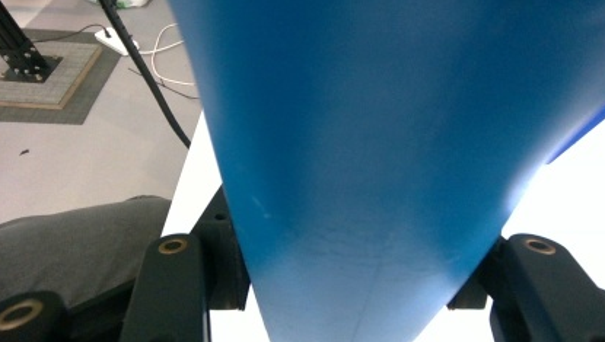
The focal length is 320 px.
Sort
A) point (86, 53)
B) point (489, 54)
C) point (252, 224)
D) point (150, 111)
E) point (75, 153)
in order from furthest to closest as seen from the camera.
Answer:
point (86, 53) → point (150, 111) → point (75, 153) → point (252, 224) → point (489, 54)

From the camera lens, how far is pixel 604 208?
30.9cm

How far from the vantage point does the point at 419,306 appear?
0.075 m

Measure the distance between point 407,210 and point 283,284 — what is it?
0.035m

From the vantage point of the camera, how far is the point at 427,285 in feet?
0.224

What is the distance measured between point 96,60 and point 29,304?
1.764 meters

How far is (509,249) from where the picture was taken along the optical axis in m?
0.069

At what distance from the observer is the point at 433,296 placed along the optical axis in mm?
73

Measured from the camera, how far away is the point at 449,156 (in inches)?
1.66

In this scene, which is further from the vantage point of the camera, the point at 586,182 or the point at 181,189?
the point at 586,182

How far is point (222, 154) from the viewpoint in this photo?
2.05 inches

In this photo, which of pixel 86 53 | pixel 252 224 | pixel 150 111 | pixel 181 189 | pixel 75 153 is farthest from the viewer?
pixel 86 53

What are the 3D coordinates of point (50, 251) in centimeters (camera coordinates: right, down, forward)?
(-26.8, 8.5, 33.6)

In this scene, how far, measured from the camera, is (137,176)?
110.4cm

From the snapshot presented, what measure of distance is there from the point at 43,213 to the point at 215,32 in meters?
1.279

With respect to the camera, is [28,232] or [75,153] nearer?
[28,232]

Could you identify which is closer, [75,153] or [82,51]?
[75,153]

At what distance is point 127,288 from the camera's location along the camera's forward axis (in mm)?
67

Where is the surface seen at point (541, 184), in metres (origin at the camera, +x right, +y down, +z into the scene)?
(0.247, 0.013, 0.323)

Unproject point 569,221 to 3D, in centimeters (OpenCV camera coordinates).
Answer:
(25.4, 4.9, 29.7)

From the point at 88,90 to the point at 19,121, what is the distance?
0.264m
